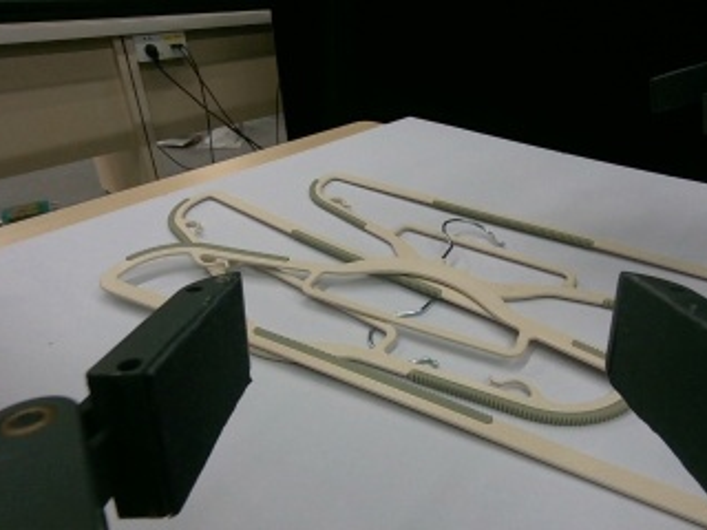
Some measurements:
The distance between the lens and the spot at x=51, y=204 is 1949 millimetres.
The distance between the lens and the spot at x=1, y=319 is 331 millimetres.
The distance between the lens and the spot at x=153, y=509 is 71 millimetres.
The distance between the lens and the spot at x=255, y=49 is 1701 millimetres.
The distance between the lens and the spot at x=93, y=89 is 1502 millimetres.
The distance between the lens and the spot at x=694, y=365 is 73 millimetres.
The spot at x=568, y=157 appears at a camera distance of 569 millimetres.
